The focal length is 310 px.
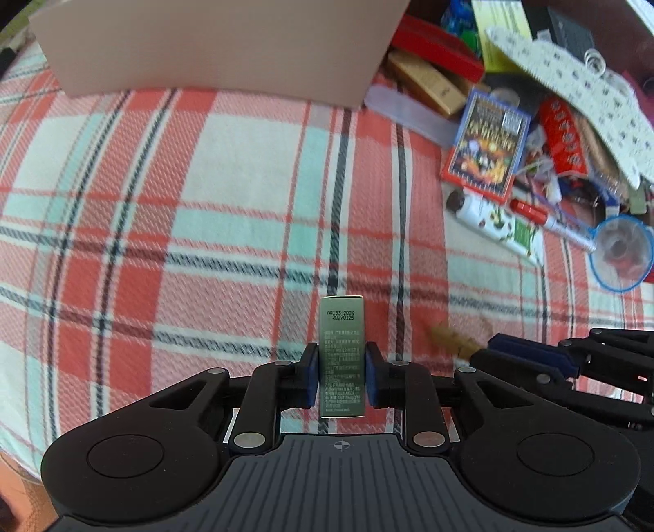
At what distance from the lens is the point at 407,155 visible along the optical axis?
265 millimetres

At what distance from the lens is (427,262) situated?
0.24 metres

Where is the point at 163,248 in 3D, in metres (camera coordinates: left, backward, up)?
(0.130, -0.199, 0.021)

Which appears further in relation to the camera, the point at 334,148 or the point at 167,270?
the point at 334,148

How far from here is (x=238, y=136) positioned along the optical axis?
0.758 feet

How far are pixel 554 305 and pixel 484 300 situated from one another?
0.357 feet

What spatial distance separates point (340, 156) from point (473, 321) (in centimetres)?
18.1

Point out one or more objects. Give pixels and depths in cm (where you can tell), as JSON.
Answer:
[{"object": "plaid cloth", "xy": [204, 213], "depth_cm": 21.1}, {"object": "picture booklet", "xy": [489, 143], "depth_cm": 25.6}, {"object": "patterned white sheet", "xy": [572, 86]}, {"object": "cardboard box", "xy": [213, 45], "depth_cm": 20.3}, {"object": "white tube", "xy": [497, 219], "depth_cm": 26.4}, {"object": "blue net", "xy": [621, 254]}]

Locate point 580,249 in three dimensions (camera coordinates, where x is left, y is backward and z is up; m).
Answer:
(-0.316, -0.306, 0.036)

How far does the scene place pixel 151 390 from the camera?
0.17 m

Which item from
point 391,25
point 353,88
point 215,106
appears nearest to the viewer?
point 391,25

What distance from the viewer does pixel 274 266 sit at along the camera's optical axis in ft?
0.71

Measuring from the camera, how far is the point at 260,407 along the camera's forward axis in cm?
7.4

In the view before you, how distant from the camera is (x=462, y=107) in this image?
0.27 m

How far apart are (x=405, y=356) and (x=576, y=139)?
0.29m

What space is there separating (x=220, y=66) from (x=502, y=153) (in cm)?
29.2

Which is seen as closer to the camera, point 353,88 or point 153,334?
point 153,334

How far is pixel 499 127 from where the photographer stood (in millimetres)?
250
